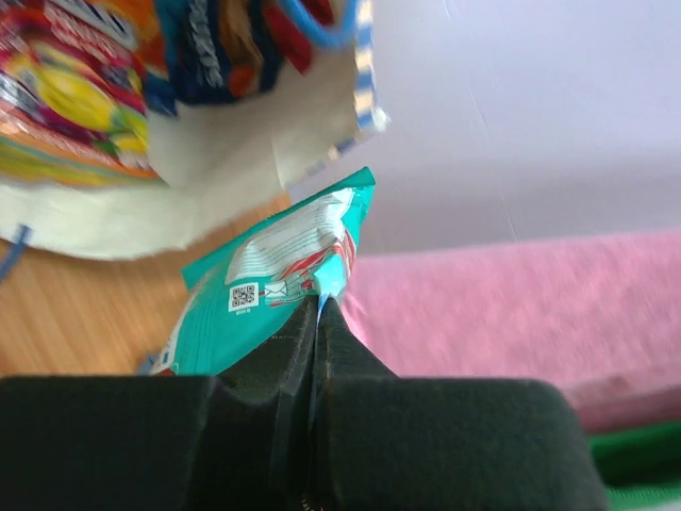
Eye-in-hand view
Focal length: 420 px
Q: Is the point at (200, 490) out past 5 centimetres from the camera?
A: no
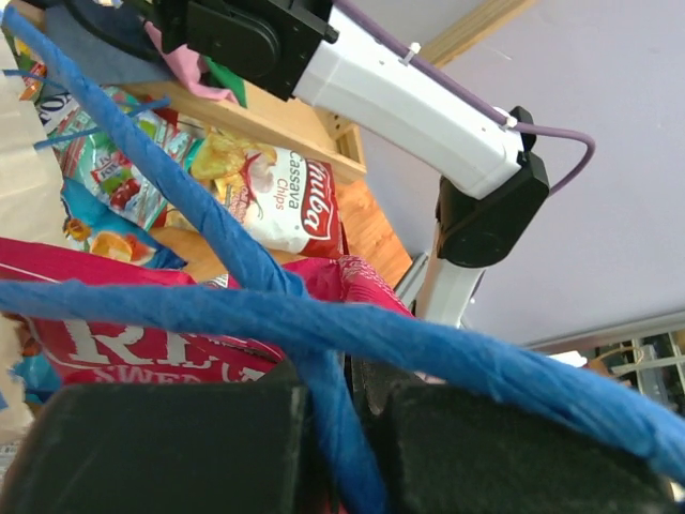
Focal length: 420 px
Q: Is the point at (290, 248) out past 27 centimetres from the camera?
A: yes
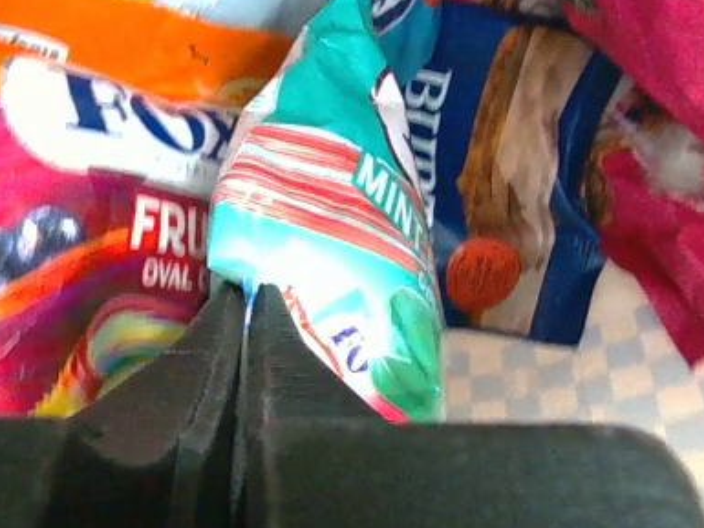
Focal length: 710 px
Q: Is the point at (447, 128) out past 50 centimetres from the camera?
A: no
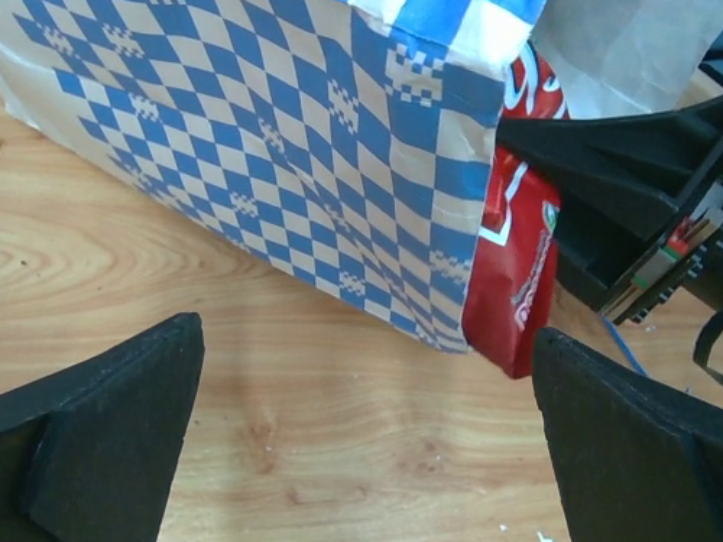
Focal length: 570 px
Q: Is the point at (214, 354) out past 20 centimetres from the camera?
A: yes
